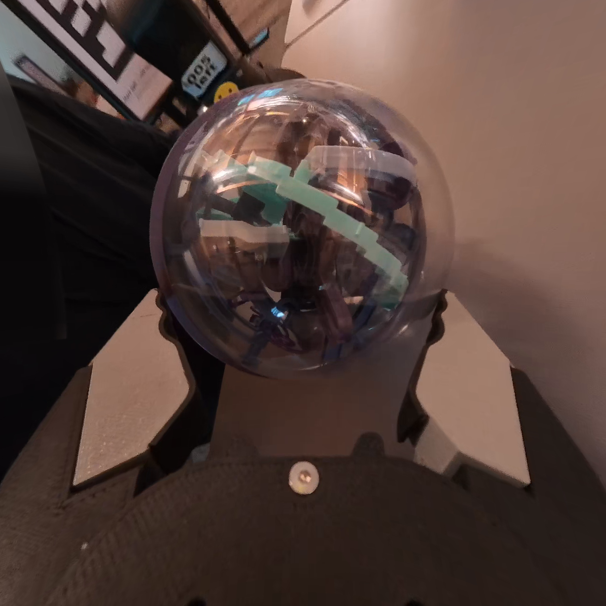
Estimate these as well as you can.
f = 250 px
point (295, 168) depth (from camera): 10.2 centimeters
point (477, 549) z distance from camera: 4.1 centimeters
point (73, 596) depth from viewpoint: 3.7 centimeters
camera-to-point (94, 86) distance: 56.4 centimeters
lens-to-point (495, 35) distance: 23.2 centimeters
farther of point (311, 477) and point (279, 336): point (279, 336)
